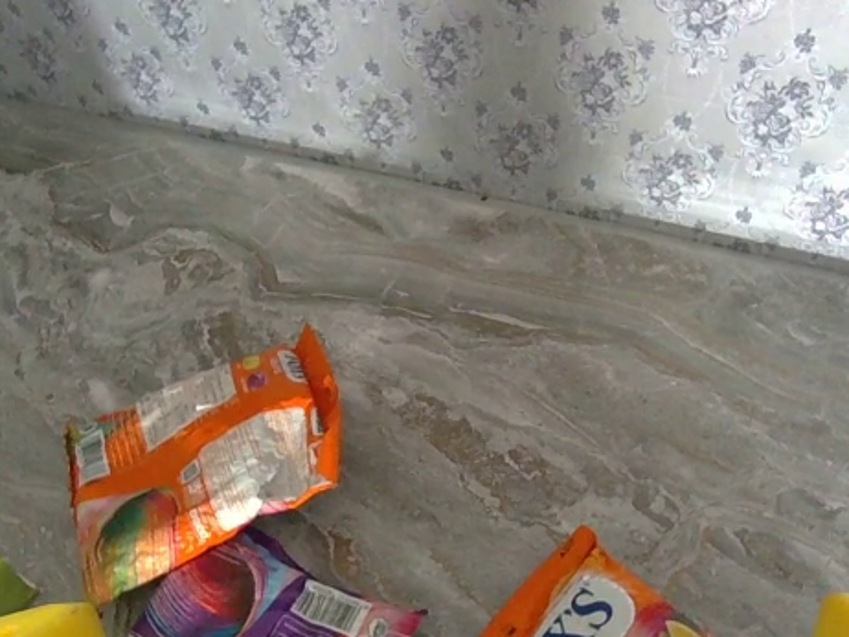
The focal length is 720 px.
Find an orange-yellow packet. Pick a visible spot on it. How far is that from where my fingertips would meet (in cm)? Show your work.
Where the fingertips would meet: pixel (460, 634), depth: about 9.3 cm
Orange-yellow packet: pixel (236, 443), depth: about 37.3 cm
Forward = object depth - fingertip depth = 37.3 - 9.3 = 28.0 cm
Right of the fingertips: about -11.4 cm
Down from the fingertips: about 0.7 cm
Distance = sqrt(forward^2 + right^2 + down^2) = sqrt(28.0^2 + (-11.4)^2 + 0.7^2) = 30.2 cm
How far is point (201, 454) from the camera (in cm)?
37.7
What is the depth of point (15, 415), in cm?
44.6
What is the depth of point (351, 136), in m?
0.60
